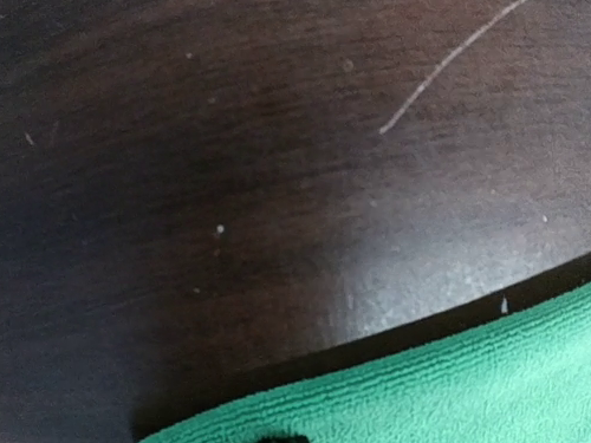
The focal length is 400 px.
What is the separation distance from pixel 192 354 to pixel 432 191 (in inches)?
2.49

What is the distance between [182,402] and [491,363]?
81 mm

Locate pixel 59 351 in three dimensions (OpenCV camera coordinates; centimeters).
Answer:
(-5.6, 3.0, 8.0)

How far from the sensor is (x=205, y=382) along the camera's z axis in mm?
85

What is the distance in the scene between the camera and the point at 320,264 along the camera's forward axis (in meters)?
0.08

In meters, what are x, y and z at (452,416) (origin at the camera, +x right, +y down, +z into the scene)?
(0.045, 0.055, 0.098)

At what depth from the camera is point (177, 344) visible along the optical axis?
0.08 metres

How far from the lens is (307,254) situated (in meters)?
0.08

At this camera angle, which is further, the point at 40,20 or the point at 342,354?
the point at 342,354

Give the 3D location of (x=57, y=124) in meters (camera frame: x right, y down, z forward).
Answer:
(-0.047, -0.020, 0.069)

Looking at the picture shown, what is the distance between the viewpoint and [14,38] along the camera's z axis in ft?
0.21

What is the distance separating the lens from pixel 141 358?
0.270 feet

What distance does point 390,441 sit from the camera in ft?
0.32

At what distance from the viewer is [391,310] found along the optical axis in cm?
8.6

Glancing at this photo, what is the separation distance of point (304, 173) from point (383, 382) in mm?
55

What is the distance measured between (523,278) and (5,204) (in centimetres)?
12.3

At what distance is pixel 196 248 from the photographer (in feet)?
0.26

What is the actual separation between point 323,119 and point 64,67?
53 millimetres

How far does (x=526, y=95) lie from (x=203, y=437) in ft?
0.36
